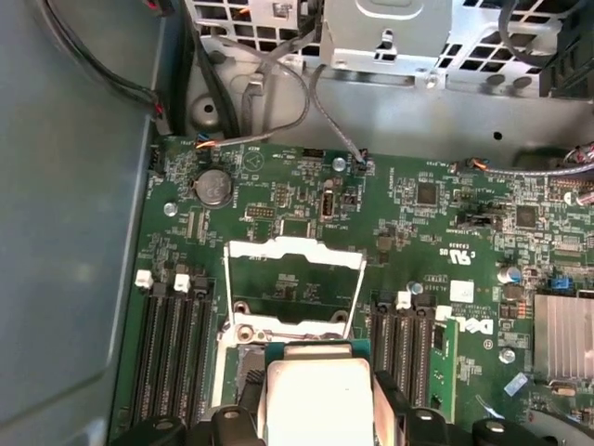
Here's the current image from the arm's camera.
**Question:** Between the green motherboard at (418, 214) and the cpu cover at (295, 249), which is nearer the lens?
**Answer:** cpu cover

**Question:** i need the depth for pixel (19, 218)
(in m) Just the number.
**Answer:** 0.12

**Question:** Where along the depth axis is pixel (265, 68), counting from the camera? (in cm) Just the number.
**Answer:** 24

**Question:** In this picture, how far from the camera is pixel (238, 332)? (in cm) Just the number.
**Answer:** 19

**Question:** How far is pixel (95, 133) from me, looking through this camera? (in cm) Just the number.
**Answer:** 16

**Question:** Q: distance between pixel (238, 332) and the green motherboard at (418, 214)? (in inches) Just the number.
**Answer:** 5

